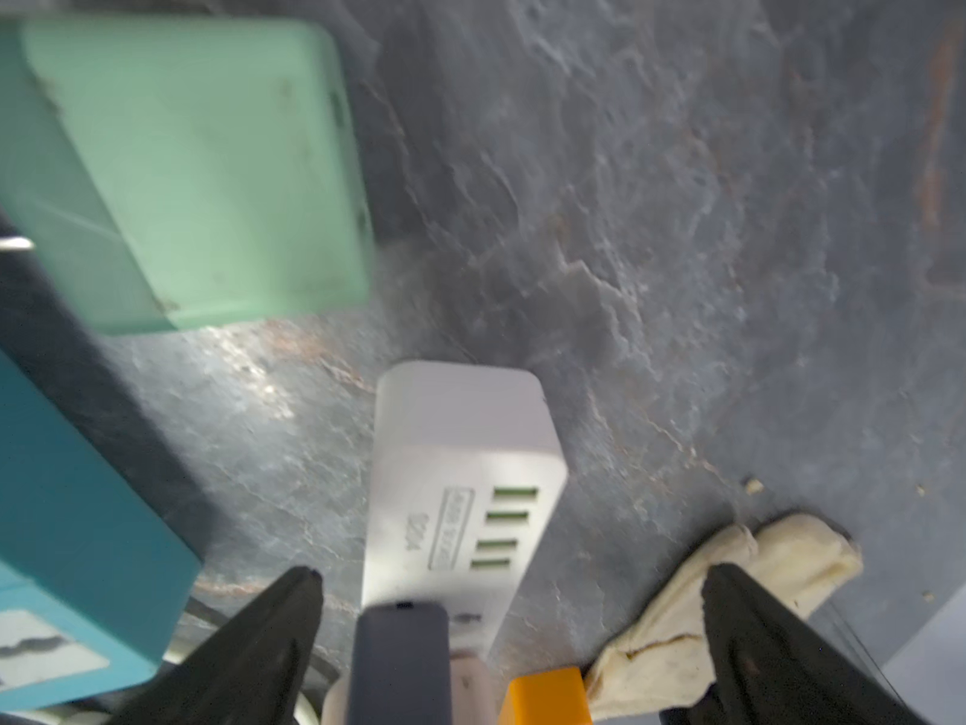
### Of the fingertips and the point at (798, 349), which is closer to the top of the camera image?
The point at (798, 349)

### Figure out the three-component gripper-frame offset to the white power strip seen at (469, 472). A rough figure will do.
Left 0 inches; up 1 inch; forward 0 inches

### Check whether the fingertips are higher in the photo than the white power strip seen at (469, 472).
No

